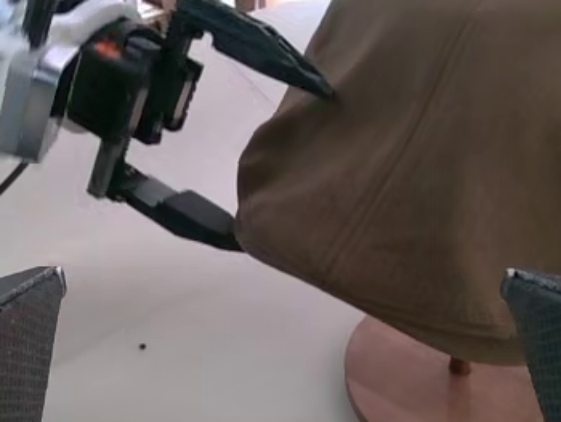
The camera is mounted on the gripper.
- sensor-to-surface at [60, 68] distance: 25.7 centimeters
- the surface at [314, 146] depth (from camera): 27.6 centimeters
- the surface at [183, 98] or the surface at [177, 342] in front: the surface at [183, 98]
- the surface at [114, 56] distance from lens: 28.7 centimeters
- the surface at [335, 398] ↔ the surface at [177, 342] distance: 11.8 centimeters
